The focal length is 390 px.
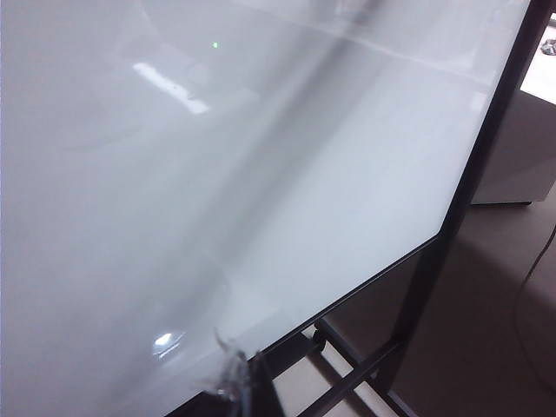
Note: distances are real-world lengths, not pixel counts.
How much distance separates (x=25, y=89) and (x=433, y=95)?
1.276ft

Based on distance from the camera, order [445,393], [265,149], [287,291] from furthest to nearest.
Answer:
1. [445,393]
2. [287,291]
3. [265,149]

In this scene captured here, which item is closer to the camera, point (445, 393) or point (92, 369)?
point (92, 369)

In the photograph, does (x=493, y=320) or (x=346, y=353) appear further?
(x=493, y=320)

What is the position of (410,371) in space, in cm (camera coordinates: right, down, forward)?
(37.6, 48.8, 119.3)

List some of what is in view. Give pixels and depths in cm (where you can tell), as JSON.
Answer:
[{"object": "thin cable", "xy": [540, 256]}, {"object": "pale cabinet", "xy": [512, 156], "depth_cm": 157.3}]

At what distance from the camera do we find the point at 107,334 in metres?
0.325

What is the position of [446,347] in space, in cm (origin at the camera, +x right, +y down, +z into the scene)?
(50.8, 43.8, 125.4)

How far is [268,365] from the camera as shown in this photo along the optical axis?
498 mm

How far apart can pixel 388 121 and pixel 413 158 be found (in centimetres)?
9.5

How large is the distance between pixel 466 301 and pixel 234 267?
124.5cm

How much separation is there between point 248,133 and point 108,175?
10.8cm

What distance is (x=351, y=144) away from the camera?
39.8cm

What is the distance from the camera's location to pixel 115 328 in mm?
328

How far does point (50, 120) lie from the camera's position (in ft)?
0.716

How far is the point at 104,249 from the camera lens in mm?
282

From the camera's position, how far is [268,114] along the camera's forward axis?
0.311 m

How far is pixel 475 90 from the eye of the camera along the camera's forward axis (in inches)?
19.63
